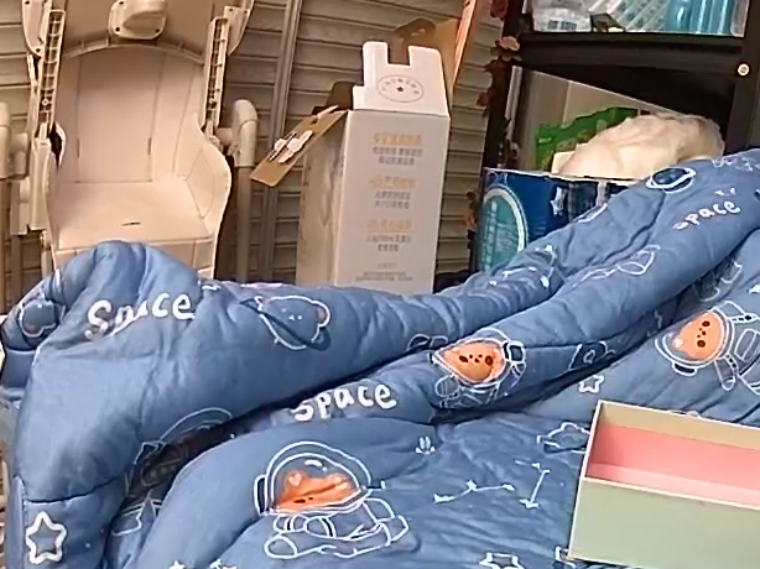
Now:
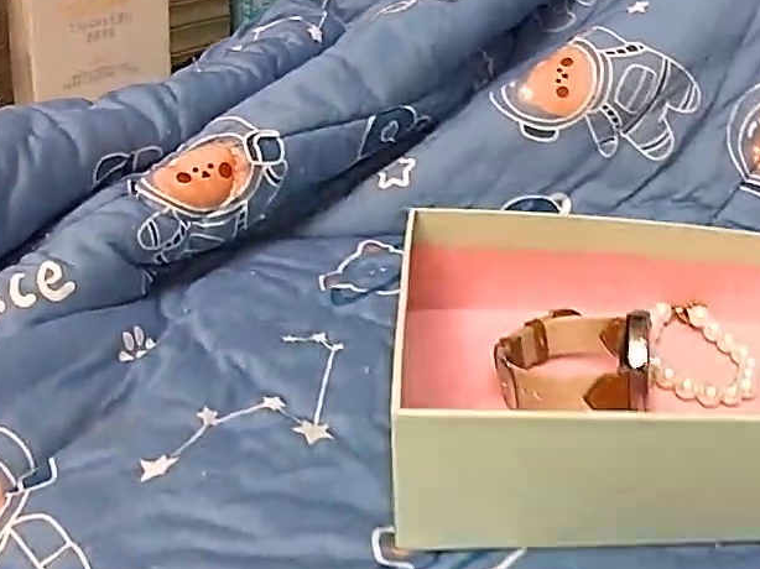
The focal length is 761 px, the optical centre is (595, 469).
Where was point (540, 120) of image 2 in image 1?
[685, 361]
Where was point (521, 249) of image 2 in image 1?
[664, 433]
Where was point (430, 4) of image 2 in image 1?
[622, 275]
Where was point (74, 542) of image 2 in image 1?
[399, 515]
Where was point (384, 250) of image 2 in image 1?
[578, 430]
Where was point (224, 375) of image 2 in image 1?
[480, 470]
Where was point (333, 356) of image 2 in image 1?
[543, 475]
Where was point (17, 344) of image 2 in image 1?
[359, 424]
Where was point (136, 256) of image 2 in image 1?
[432, 398]
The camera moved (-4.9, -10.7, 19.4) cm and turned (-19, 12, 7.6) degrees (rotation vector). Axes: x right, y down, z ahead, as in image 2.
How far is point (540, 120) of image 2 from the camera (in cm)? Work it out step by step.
Match in image 1: (685, 361)
Lens distortion: too large to triangulate
Estimated depth ~ 38.3 cm
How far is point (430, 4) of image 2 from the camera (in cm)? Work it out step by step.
Match in image 1: (622, 275)
Lens distortion: too large to triangulate
Estimated depth ~ 35.5 cm
